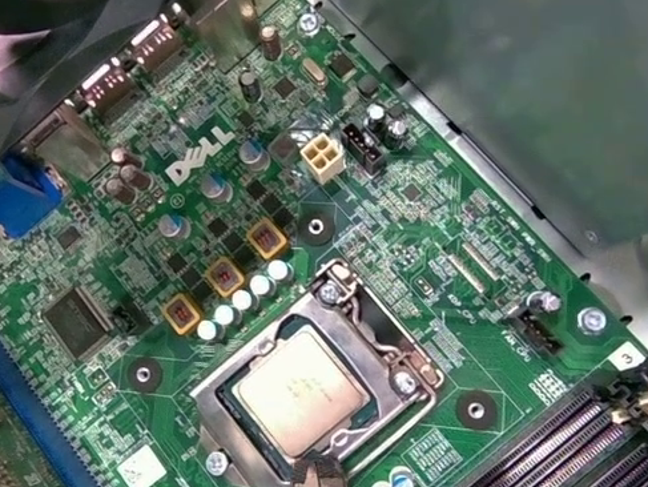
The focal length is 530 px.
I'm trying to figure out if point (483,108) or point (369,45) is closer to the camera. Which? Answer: Should be point (483,108).
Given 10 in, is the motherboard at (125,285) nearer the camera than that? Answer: Yep.
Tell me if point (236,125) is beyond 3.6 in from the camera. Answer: Yep.
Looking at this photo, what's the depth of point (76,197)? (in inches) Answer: Around 6.9 in.
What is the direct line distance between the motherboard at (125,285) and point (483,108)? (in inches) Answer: Somewhere around 4.9 in.
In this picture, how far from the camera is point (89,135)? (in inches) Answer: Somewhere near 6.6 in.
